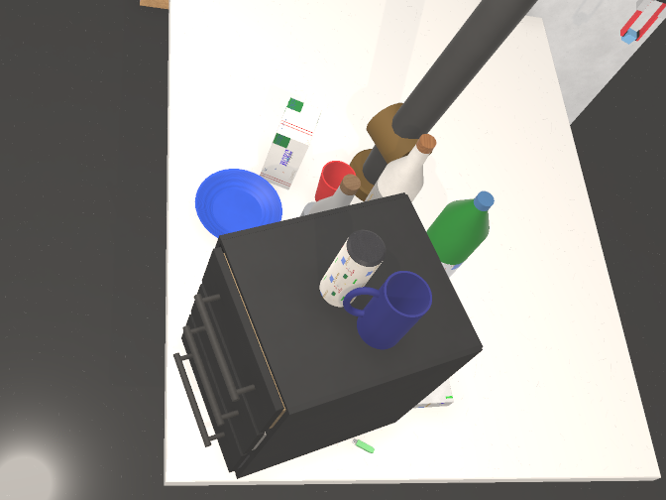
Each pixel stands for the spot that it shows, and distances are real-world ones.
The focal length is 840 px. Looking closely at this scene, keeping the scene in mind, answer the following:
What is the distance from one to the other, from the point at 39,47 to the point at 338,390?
1973 mm

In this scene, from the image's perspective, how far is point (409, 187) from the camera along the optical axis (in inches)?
59.28

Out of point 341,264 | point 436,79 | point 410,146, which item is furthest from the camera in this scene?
point 410,146

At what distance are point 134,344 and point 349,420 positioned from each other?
1135 millimetres

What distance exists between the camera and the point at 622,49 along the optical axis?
7.466ft

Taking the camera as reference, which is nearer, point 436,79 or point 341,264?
point 341,264

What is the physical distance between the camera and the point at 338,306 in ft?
3.83

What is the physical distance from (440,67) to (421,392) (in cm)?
54.8

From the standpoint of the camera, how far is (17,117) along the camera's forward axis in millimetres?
2502

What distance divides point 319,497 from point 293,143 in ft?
3.58

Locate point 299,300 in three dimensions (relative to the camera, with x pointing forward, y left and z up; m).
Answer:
(1.162, 0.046, -0.069)

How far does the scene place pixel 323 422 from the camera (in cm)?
122.3

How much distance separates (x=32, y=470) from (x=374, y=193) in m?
1.15

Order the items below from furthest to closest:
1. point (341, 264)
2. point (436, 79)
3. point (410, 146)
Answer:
point (410, 146), point (436, 79), point (341, 264)

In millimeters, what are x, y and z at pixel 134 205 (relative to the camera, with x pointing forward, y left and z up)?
(2477, 587, 130)

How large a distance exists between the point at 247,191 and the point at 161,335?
820mm

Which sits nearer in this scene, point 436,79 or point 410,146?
point 436,79

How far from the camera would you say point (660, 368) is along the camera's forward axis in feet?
9.04

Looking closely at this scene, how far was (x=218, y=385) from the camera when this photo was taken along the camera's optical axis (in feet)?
4.29

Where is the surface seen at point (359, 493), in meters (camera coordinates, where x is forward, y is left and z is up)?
(2.269, -0.070, -0.654)

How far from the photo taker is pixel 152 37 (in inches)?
109.86

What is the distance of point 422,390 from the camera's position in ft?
4.32

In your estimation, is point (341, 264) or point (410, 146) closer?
point (341, 264)
